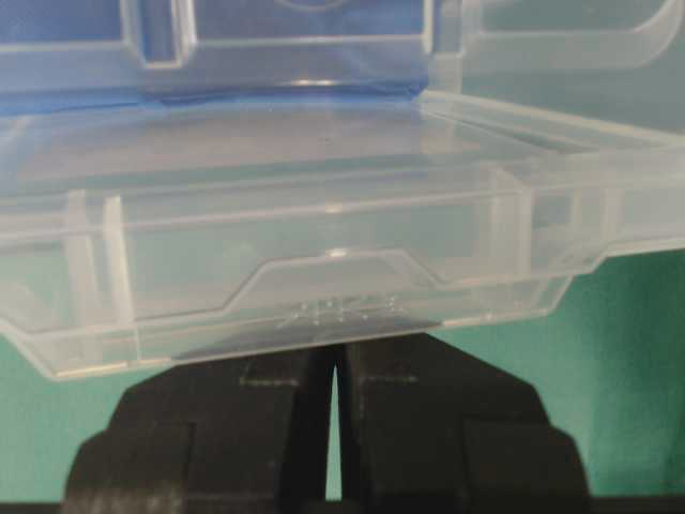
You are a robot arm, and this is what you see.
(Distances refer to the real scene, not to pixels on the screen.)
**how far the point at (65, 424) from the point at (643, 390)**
271 mm.

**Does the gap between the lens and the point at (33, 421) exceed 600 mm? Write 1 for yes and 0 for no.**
0

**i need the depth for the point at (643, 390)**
348 mm.

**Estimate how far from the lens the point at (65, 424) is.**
281 mm.

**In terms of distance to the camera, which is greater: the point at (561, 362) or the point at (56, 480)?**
The point at (561, 362).

